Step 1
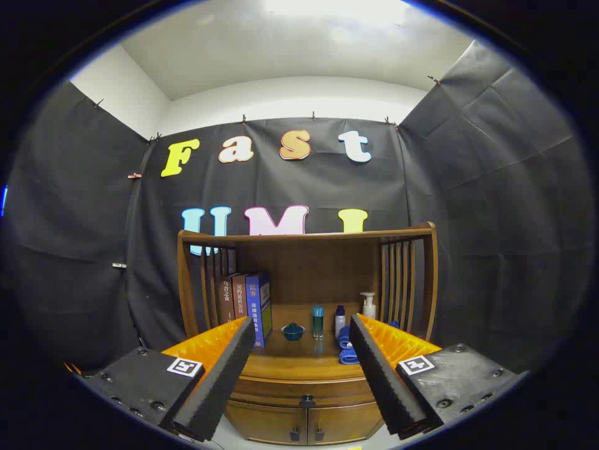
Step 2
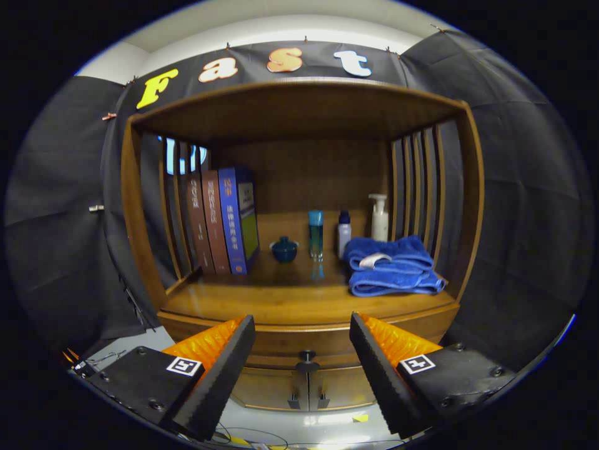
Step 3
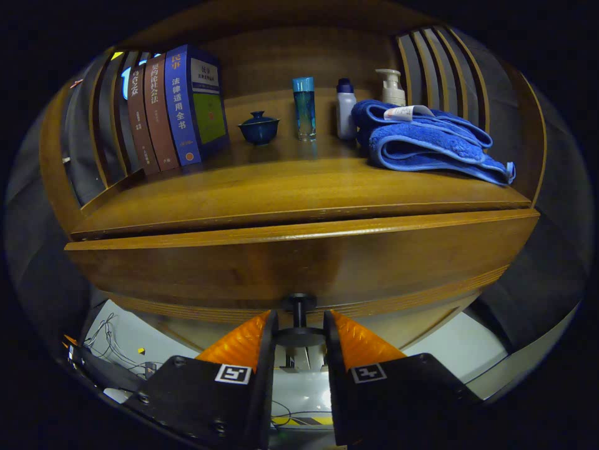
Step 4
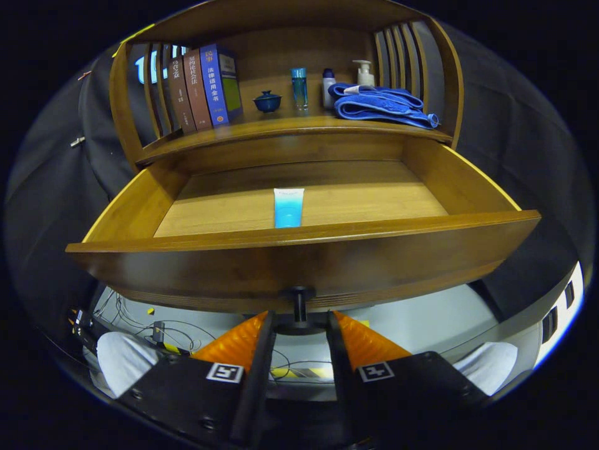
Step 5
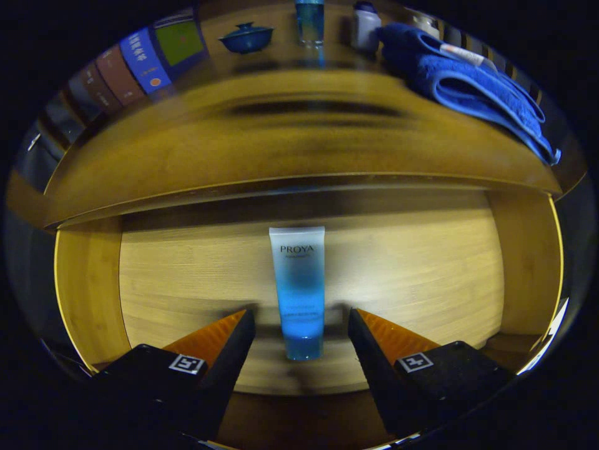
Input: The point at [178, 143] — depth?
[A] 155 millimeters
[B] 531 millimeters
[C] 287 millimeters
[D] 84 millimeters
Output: D
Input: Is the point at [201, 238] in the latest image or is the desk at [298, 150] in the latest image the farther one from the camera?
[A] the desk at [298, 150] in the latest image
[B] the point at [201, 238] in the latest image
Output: B
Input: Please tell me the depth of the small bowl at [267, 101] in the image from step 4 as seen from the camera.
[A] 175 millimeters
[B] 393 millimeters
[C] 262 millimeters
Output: B
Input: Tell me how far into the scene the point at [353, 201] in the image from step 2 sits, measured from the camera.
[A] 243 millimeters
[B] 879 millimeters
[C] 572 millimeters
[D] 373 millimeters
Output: C
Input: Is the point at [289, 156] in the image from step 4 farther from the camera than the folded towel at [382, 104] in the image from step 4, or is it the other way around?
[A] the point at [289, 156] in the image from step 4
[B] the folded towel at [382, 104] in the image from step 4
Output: A
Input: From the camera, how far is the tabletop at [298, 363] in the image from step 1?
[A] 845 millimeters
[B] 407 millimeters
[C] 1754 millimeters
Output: B
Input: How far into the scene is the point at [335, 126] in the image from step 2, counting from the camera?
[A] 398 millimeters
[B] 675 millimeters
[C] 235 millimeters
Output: A
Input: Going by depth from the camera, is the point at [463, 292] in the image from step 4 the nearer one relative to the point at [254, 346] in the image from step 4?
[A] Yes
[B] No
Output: B
